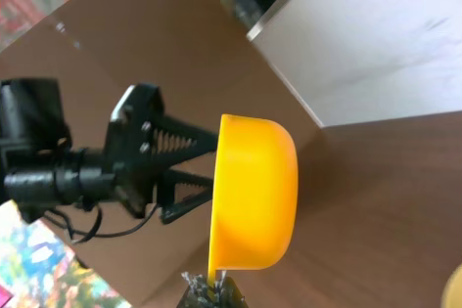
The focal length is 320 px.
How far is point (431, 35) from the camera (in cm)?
51.7
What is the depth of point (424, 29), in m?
0.519
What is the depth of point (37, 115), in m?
0.289
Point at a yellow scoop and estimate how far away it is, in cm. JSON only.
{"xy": [255, 177], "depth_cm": 10.5}
